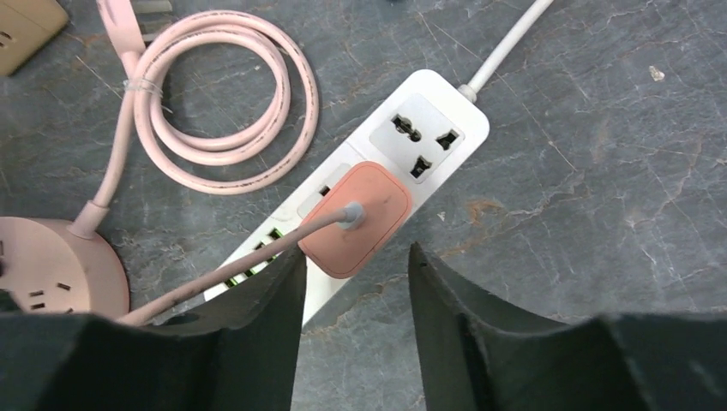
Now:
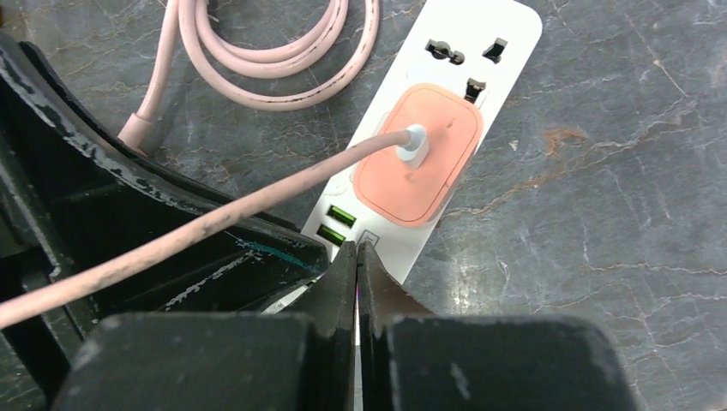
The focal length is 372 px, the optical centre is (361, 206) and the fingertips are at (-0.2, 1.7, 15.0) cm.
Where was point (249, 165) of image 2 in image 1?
[204, 243]
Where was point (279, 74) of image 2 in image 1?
[230, 161]
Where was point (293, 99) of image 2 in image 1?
[243, 184]
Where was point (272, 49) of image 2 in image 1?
[222, 137]
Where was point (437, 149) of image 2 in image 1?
[372, 221]
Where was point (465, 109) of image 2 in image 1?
[398, 188]
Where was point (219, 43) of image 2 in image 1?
[173, 134]
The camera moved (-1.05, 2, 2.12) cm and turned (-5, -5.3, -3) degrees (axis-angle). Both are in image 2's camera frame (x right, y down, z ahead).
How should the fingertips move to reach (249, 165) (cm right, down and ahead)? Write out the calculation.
In image 1: (204, 243)
Lens distortion: small
With the camera's turn undone = (204, 243) rotated by (5, 5.3, 3) degrees = (243, 203)
Shift in y = 203 - 165 = 38 px
Pixels from centre = 203 - 206 = -3 px
Depth = (focal length * move down - pixels from centre * move ahead) / shift = (372 * 2 - (-3) * 2.12) / 38 = (744 - (-6.36)) / 38 = 750.36 / 38 = 19.7 cm
Right of the camera = (x - centre x) * depth / focal length = (249 - 361) * 19.7 / 372 = -5.9 cm
Down from the camera = (y - centre y) * depth / focal length = (165 - 206) * 19.7 / 372 = -2.2 cm
Offset = (right, down, depth) - fingertips = (-5.9, -2.2, 19.7) - (-0.2, 1.7, 15.0) = (-5.7, -3.9, 4.7) cm
Between the fingers? no
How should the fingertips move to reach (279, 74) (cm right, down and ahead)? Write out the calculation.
In image 1: (230, 161)
Lens distortion: small
With the camera's turn undone = (230, 161) rotated by (5, 5.3, 3) degrees = (269, 123)
Shift in y = 123 - 74 = 49 px
Pixels from centre = 123 - 206 = -83 px
Depth = (focal length * move down - pixels from centre * move ahead) / shift = (372 * 2 - (-83) * 2.12) / 49 = (744 - (-175.96)) / 49 = 919.96 / 49 = 18.8 cm
Right of the camera = (x - centre x) * depth / focal length = (279 - 361) * 18.8 / 372 = -4.1 cm
Down from the camera = (y - centre y) * depth / focal length = (74 - 206) * 18.8 / 372 = -6.7 cm
Offset = (right, down, depth) - fingertips = (-4.1, -6.7, 18.8) - (-0.2, 1.7, 15.0) = (-3.9, -8.4, 3.8) cm
Between the fingers? no
